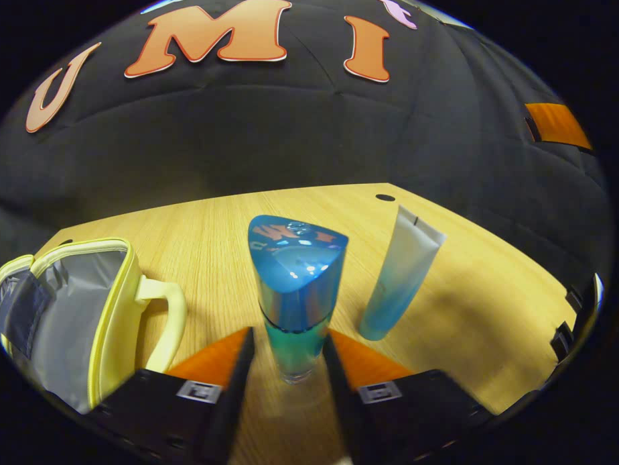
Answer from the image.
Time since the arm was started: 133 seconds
Query: Need the farther of point (x=155, y=325) and the upright blue bottle at (x=295, y=288) from the camera.
Result: point (x=155, y=325)
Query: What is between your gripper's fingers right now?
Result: A bottle is between my fingers, though I can't tell if they are gripping it firmly.
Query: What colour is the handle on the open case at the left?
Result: Pale yellow.
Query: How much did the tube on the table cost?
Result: I can't tell its price from the photo.
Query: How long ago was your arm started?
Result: 133 seconds ago.
